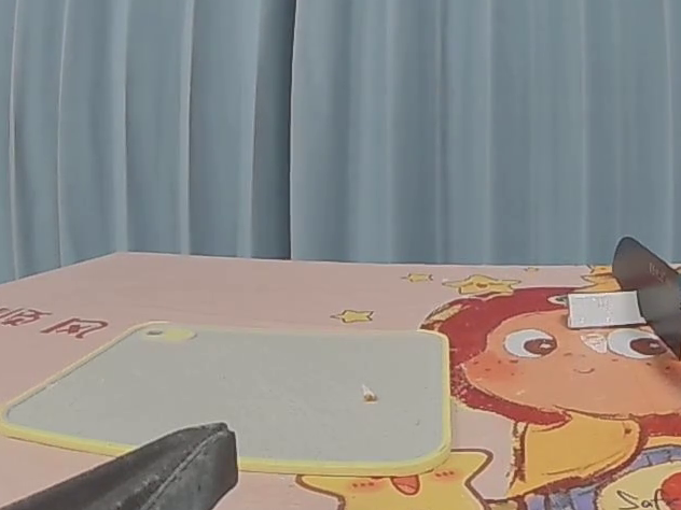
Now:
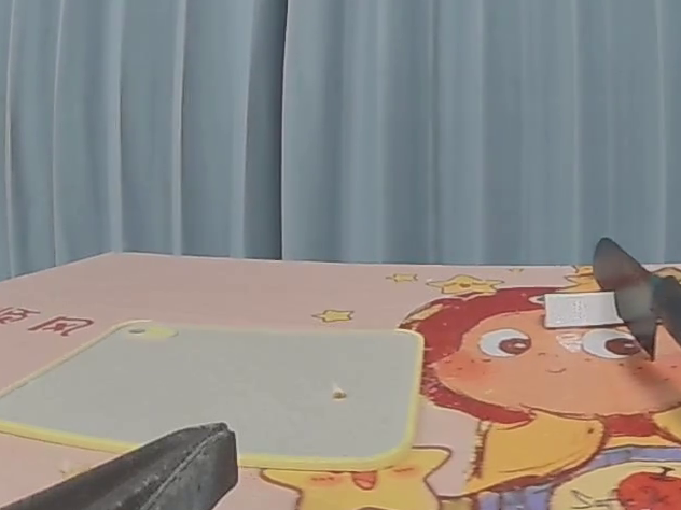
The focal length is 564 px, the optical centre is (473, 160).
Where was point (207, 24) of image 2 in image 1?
[213, 23]
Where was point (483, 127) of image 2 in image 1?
[492, 127]
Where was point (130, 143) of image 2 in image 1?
[136, 143]
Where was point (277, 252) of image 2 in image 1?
[286, 252]
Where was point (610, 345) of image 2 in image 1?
[635, 345]
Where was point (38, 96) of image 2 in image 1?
[41, 95]
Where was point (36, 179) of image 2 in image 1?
[39, 179]
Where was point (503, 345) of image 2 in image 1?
[529, 346]
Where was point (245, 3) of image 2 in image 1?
[252, 2]
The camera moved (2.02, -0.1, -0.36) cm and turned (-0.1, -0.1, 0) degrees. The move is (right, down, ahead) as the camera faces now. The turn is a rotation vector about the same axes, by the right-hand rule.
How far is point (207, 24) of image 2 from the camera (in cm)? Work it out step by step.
In image 1: (213, 23)
Lens distortion: too large to triangulate
Depth: about 116.2 cm
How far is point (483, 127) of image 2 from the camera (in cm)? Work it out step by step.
In image 1: (492, 127)
Lens distortion: small
Corrected for the turn = (492, 127) rotated by (0.1, 0.1, 0) degrees = (493, 126)
Disparity in x = 493 - 483 = 10 px
Pixels from centre = 493 - 473 = 20 px
Depth = (focal length * move right - pixels from centre * move ahead) / disparity = (564 * 2.02 - 20 * (-0.36)) / 10 = (1139.28 - (-7.2)) / 10 = 1146.48 / 10 = 114.6 cm
